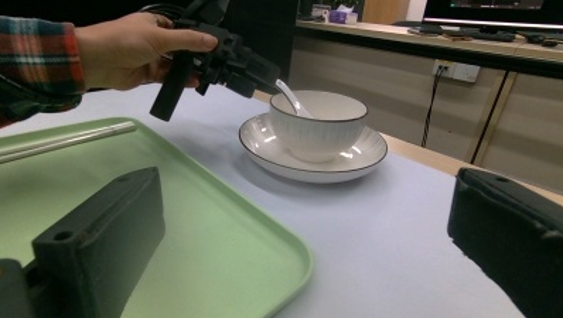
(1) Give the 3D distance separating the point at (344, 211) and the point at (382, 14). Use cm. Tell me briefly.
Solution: The Euclidean distance from the point at (344, 211) to the point at (382, 14) measures 262.3 centimeters.
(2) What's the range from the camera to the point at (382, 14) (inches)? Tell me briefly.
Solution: The z-distance from the camera to the point at (382, 14) is 98.0 inches.
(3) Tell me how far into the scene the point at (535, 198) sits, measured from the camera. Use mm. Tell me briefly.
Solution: The camera is separated from the point at (535, 198) by 71 millimeters.
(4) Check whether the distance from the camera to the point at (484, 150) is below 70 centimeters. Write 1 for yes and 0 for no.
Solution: 0
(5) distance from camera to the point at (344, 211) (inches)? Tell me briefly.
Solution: Along the camera's viewing axis, the point at (344, 211) is 11.8 inches out.
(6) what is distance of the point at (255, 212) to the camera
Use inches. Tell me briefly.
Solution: The depth of the point at (255, 212) is 10.7 inches.
